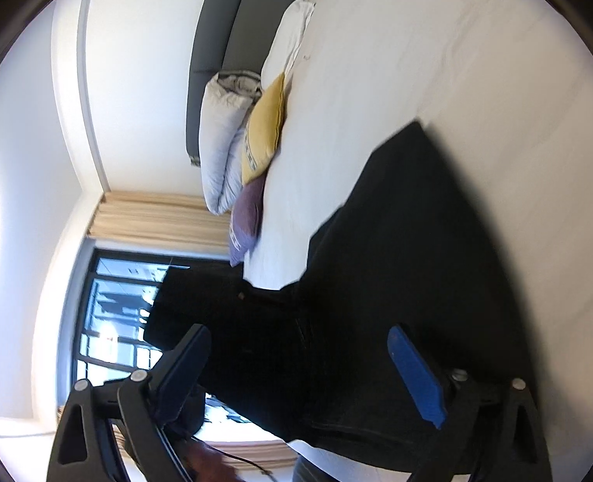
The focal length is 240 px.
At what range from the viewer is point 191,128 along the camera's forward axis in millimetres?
1771

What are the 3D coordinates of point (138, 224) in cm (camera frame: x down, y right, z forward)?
(-21.1, -170.8, 219.4)

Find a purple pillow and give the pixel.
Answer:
(245, 214)

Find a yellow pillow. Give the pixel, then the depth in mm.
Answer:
(265, 129), 830 mm

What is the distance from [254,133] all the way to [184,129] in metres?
1.448

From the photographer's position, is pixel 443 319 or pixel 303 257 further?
pixel 303 257

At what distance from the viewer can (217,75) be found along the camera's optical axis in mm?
1289

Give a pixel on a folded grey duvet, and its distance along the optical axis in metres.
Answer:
[221, 132], 1.283 metres

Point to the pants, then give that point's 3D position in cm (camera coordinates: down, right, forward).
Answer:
[396,261], at (1.4, 7.2, 16.4)

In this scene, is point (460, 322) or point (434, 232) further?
point (434, 232)

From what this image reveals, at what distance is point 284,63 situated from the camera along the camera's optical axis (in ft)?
3.242

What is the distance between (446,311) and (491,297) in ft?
0.100

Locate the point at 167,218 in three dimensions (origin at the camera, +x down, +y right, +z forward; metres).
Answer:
(-0.260, -1.392, 2.333)

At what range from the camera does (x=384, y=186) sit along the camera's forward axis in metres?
0.182

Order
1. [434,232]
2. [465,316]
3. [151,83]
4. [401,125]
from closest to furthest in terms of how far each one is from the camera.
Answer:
[465,316], [434,232], [401,125], [151,83]

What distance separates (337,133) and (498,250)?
304 millimetres

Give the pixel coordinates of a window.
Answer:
[116, 311]

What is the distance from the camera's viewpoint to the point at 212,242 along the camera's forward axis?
7.824 ft

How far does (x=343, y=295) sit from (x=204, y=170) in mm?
1623

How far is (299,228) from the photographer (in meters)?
0.469

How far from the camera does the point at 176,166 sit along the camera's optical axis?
86.75 inches

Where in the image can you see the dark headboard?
(209, 48)

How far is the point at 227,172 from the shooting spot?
154.5 centimetres
